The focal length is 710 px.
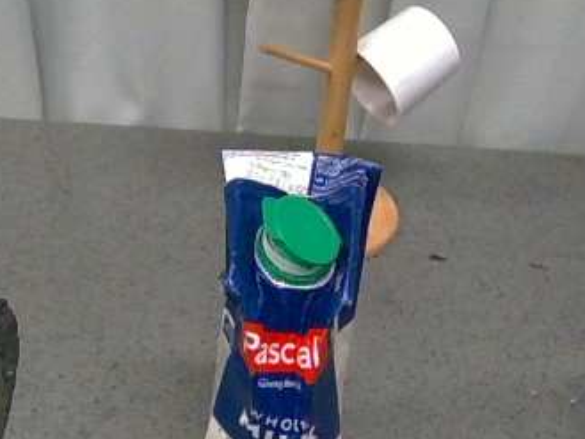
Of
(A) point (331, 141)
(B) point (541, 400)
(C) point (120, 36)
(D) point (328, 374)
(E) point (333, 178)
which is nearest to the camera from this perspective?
(D) point (328, 374)

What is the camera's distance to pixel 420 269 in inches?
22.25

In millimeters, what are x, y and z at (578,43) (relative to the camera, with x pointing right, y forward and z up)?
(266, 674, 164)

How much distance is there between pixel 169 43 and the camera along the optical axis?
2.161 feet

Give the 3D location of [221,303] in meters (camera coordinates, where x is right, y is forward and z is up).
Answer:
(-0.051, 0.509, -0.060)

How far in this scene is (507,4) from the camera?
66.0cm

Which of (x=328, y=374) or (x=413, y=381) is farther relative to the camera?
(x=413, y=381)

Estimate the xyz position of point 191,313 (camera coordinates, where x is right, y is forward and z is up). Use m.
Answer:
(-0.071, 0.496, -0.066)

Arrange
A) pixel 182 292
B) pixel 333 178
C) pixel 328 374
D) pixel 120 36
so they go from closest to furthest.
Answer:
pixel 328 374
pixel 333 178
pixel 182 292
pixel 120 36

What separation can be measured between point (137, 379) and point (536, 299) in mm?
302

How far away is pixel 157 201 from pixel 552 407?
341mm

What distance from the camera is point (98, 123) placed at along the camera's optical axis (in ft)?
2.32

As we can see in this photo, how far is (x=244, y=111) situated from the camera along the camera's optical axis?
2.302 feet

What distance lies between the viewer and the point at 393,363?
480 millimetres

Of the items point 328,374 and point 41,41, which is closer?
point 328,374

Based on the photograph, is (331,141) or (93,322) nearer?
(93,322)

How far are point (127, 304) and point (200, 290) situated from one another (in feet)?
0.18

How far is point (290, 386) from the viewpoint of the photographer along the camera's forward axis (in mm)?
267

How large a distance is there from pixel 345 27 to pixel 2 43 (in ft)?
1.15

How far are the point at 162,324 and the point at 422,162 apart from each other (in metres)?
0.33

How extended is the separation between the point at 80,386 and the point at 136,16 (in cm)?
35.9

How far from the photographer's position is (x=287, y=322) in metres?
0.26

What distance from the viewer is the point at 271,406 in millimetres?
266
